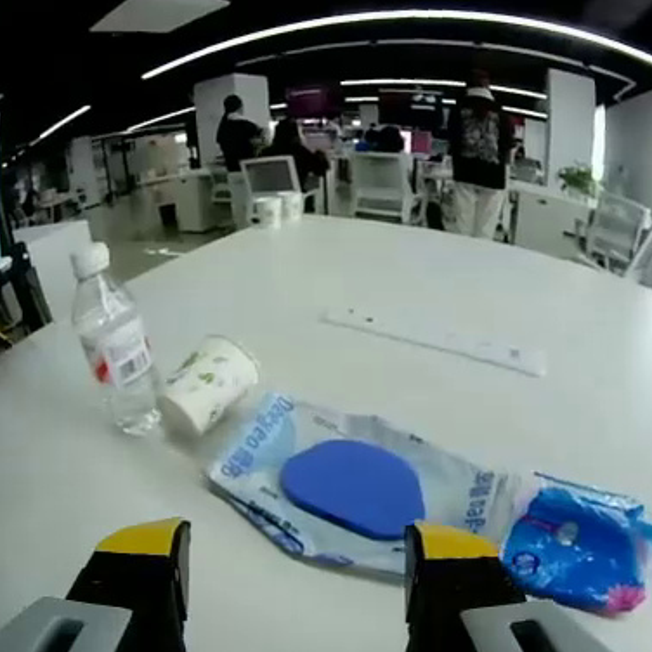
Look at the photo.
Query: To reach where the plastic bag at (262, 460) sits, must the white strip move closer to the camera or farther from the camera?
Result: closer
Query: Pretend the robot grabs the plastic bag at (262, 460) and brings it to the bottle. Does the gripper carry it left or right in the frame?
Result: left
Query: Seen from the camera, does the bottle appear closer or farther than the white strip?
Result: closer
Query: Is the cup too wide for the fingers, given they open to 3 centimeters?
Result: Yes.
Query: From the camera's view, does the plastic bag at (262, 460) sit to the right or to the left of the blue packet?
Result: left
